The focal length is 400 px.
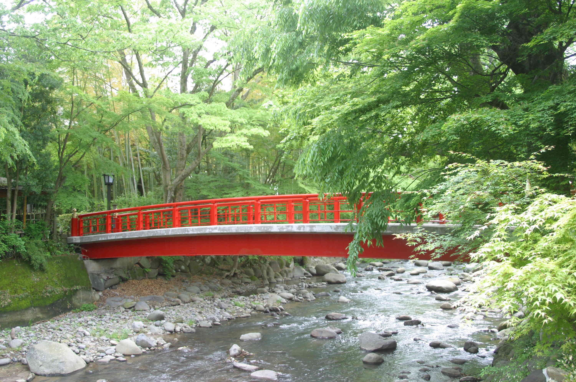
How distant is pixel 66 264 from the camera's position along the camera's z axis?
12.6m

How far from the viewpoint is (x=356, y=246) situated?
290 inches

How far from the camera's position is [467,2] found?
18.4 ft

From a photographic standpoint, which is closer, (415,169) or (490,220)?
(490,220)

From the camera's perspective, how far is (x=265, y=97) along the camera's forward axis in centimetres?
1850

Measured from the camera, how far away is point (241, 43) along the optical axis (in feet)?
31.9

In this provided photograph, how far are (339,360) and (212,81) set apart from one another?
12.5 m

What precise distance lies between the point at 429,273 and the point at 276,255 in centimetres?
1113

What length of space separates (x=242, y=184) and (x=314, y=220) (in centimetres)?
809

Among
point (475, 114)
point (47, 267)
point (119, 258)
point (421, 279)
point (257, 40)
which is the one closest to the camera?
point (475, 114)

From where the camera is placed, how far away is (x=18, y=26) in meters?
10.1

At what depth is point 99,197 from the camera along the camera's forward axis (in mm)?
19438

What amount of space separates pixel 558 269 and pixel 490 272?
23.8 inches

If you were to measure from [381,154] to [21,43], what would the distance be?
31.6ft

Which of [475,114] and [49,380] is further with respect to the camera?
[49,380]

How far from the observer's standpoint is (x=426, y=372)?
788cm

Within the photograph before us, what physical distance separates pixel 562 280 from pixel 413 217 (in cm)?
358

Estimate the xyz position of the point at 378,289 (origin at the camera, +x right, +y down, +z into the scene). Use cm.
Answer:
(356, 389, 1580)

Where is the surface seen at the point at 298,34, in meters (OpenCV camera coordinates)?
(0.20, -3.19, 8.14)

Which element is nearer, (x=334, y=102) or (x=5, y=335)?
(x=334, y=102)

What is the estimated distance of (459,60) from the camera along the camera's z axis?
6.87 metres

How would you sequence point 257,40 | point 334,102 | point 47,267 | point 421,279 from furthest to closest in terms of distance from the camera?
point 421,279 > point 47,267 > point 257,40 > point 334,102

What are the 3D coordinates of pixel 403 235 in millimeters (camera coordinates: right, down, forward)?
(2028, 790, 7055)
